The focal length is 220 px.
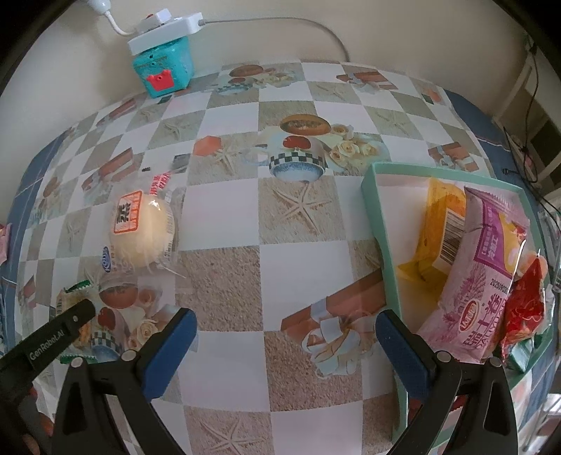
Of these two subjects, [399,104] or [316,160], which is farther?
[399,104]

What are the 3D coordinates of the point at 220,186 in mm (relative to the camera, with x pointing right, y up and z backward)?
(-55, 52, -175)

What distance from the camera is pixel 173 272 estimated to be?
0.15 m

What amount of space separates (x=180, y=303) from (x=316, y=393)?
4.61 inches

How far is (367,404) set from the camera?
11.8 centimetres

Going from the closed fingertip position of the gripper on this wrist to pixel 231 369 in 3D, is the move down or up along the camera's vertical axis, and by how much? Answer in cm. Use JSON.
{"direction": "down", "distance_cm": 4.8}

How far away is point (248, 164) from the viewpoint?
0.599ft

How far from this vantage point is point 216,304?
0.14 metres

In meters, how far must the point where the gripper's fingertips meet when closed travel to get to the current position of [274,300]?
0.02

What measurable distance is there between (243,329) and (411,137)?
269mm

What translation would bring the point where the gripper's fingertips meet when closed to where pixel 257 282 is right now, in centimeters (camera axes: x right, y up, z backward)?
(-2.0, 1.2, -1.9)

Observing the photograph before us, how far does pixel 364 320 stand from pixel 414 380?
79 millimetres

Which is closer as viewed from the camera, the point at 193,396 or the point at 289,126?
the point at 193,396

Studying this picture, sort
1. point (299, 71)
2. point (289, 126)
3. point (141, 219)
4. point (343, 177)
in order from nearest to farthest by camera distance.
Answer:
point (141, 219) → point (343, 177) → point (289, 126) → point (299, 71)

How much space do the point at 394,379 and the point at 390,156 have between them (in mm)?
205

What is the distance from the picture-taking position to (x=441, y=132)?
0.696 feet

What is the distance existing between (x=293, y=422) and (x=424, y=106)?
0.42 m

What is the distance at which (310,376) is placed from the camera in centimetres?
12.7

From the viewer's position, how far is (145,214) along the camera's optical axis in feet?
0.40

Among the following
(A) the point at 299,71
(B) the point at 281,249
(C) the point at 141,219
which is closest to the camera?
(C) the point at 141,219

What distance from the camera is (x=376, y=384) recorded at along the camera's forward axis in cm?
12.3

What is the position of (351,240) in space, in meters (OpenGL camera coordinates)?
(0.052, 0.005, -0.160)

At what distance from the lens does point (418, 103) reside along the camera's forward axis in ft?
0.77

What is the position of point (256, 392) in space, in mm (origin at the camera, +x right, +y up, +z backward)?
(-19, -100, -123)

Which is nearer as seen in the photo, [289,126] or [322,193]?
[322,193]

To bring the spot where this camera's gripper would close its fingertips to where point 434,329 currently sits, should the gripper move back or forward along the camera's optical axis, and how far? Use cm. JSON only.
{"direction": "back", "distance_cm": 3.6}

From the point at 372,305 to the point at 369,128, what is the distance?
0.616 feet
